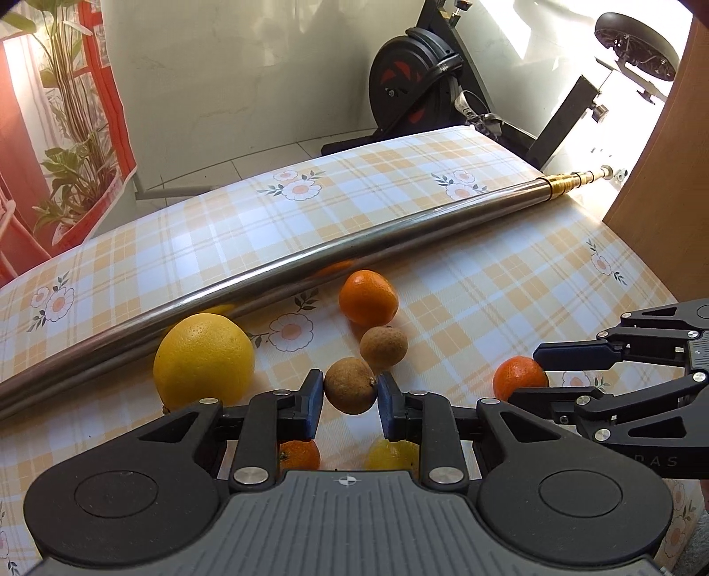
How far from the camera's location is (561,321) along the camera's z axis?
0.241 metres

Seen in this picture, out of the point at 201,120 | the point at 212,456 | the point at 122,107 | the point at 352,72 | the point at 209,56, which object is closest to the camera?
the point at 212,456

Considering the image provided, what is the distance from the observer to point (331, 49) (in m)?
1.053

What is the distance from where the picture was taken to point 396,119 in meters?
1.088

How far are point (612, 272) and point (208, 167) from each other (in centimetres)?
134.9

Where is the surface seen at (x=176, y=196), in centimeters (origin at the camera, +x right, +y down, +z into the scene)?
(-62.1, -37.1, 104.4)

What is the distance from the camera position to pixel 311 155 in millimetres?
1268

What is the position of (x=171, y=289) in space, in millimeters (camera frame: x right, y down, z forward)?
(-142, -8, 240)

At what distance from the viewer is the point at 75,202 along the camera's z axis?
612 mm

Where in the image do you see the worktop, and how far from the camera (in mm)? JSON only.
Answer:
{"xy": [488, 284], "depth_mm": 259}

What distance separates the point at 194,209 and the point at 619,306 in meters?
0.446

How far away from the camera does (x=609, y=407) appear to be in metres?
0.106

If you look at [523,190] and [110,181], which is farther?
[110,181]

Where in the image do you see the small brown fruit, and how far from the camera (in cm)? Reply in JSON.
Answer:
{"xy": [350, 386], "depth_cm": 13.4}

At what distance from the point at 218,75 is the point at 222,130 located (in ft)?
0.770

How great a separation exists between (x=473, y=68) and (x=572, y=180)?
65.9 cm

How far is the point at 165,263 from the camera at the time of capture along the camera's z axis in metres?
0.256

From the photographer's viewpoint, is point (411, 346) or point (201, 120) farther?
point (201, 120)

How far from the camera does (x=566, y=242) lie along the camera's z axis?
0.302m
